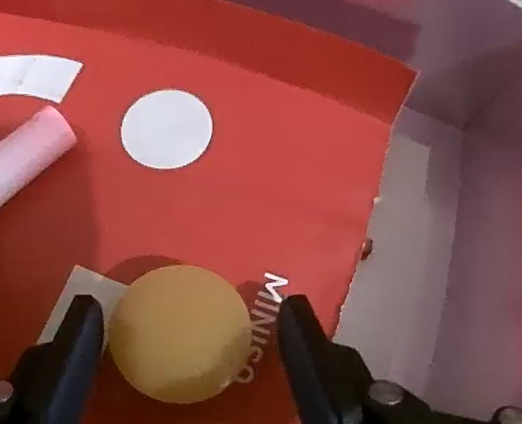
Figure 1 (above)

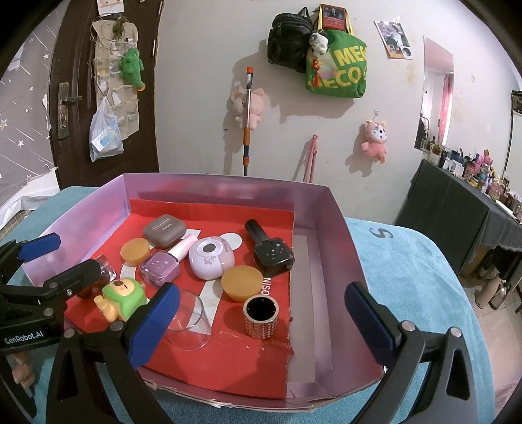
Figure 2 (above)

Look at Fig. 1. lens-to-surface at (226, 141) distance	154 millimeters
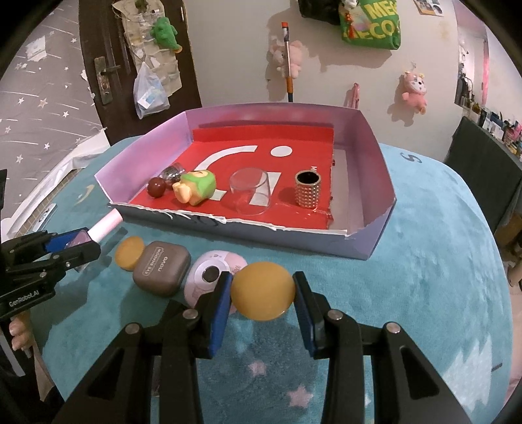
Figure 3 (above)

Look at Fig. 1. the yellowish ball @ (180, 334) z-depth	114 millimeters
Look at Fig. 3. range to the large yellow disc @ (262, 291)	108 millimeters
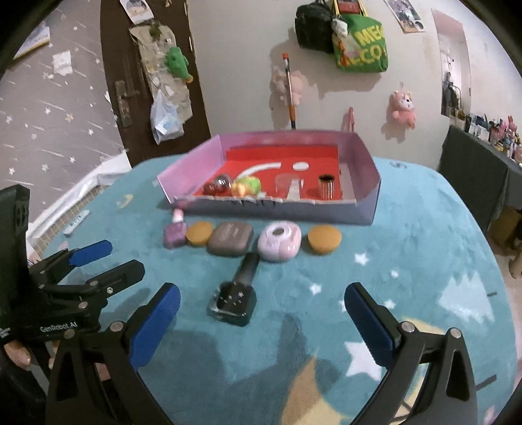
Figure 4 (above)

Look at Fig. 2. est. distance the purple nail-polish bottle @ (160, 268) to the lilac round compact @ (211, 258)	52 millimeters
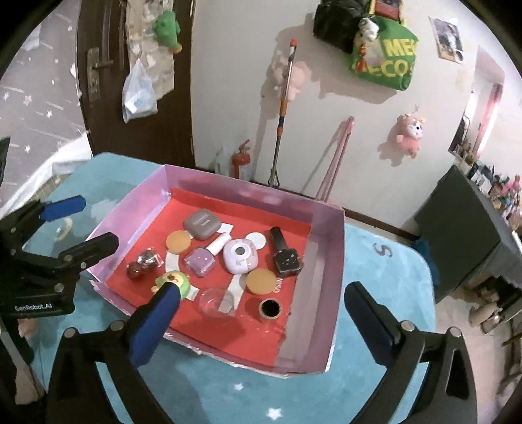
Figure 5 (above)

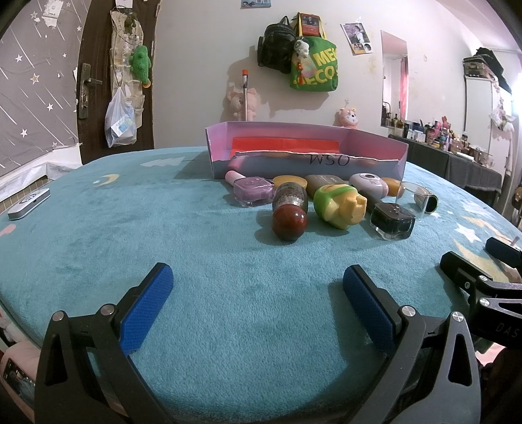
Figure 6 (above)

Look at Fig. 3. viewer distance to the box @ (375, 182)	151 millimeters
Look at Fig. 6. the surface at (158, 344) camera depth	70 millimeters
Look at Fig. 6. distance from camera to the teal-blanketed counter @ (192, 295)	100 millimeters
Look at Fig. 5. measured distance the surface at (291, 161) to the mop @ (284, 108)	418 millimeters
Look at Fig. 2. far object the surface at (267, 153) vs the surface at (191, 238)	the surface at (267, 153)
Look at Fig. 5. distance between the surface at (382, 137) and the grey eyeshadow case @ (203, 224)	1147 millimeters
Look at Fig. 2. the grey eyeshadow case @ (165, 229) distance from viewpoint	224 millimeters
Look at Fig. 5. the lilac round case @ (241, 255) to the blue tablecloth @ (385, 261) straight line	252 millimeters
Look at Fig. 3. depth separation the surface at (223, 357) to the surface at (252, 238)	56 millimeters
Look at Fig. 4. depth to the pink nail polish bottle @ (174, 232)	248 millimeters
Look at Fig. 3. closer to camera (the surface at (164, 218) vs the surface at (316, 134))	the surface at (164, 218)
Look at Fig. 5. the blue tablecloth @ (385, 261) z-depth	302 millimeters
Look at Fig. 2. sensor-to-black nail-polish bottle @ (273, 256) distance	195 millimeters
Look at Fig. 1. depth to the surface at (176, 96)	158 millimeters
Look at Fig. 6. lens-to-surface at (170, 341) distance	73 millimeters
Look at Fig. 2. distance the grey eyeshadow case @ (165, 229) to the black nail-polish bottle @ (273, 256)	134 millimeters
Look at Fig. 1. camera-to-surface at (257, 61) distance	159 millimeters
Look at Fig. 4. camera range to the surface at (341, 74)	899 millimeters
